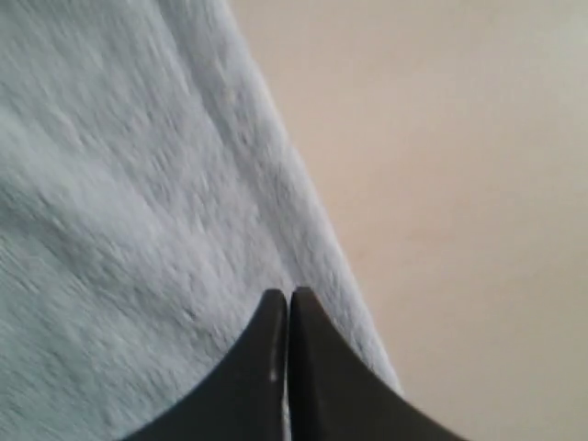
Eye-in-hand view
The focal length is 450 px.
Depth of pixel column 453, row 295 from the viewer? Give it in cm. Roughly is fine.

18 centimeters

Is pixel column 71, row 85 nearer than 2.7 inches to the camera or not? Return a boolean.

false

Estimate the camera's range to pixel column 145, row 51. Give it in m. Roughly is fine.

0.16 meters

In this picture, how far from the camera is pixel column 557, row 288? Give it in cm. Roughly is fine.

19 centimeters

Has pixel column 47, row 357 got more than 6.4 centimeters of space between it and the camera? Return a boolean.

true

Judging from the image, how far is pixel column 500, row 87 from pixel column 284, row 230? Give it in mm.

105 millimeters

